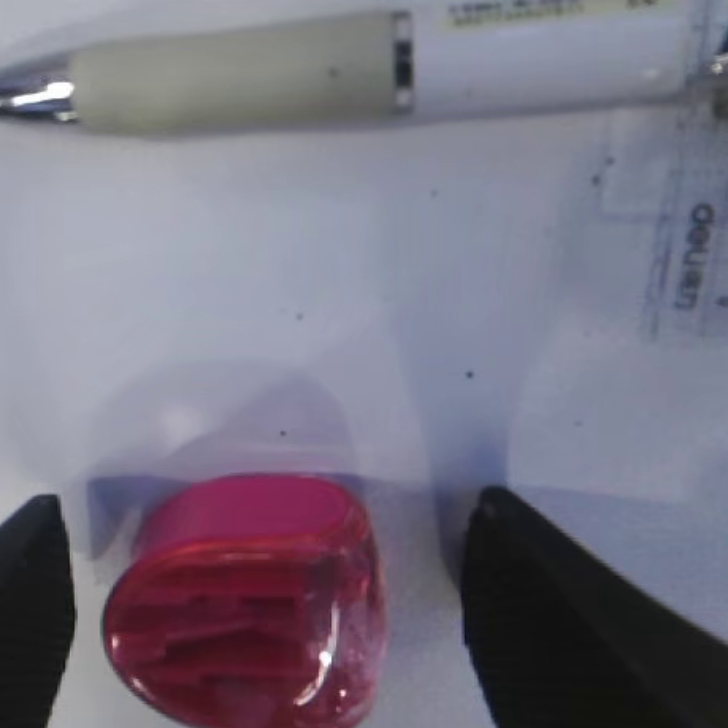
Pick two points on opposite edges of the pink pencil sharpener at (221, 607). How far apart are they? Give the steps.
Actual size ≈ 4.0 cm
Endpoints: (105, 607), (384, 607)
Size in pixels = 384 − 105 = 279 px
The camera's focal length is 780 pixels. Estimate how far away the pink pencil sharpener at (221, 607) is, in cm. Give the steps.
Distance from the camera = focal length × actual size ÷ size in pixels = 780 × 4.0 ÷ 279 = 11.2 cm
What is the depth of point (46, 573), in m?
0.10
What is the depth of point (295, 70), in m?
0.09
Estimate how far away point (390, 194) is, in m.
0.10
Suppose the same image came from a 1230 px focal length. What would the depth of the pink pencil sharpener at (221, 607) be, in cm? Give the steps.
Distance from the camera = focal length × actual size ÷ size in pixels = 1230 × 4.0 ÷ 279 = 17.6 cm
